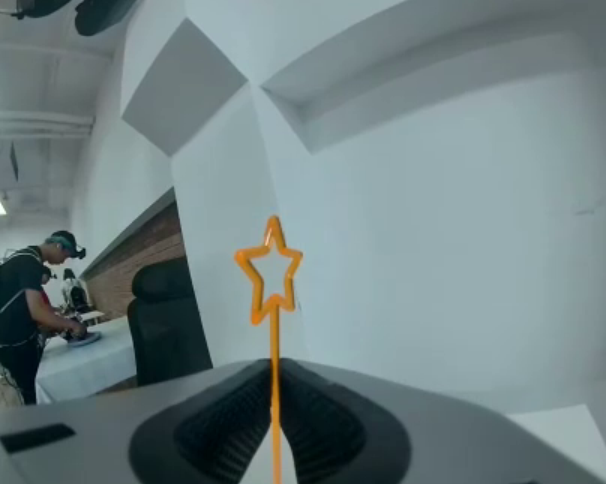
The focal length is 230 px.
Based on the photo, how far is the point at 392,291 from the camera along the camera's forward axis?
1.660 ft

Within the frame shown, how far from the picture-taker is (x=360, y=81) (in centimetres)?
48.4

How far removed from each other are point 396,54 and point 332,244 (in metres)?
0.481

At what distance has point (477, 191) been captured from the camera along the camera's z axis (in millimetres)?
395

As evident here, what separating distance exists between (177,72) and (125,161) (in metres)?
0.966

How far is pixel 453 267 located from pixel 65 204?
6.016 meters

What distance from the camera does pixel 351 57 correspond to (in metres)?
0.424

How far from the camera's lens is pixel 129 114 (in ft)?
1.686

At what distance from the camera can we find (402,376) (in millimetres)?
502

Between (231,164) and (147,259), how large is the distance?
119.1cm

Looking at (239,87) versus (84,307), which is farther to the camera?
(84,307)

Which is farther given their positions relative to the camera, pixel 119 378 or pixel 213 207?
pixel 119 378

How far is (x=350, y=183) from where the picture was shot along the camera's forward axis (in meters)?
0.533

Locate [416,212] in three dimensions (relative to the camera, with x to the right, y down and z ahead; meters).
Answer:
(0.241, -0.064, 0.464)

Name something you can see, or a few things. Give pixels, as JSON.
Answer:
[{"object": "star stick", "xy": [276, 339]}]

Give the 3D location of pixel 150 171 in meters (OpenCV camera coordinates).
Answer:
(-0.667, -0.322, 0.854)

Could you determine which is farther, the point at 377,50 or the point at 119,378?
the point at 119,378

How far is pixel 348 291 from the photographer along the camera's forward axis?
22.13 inches
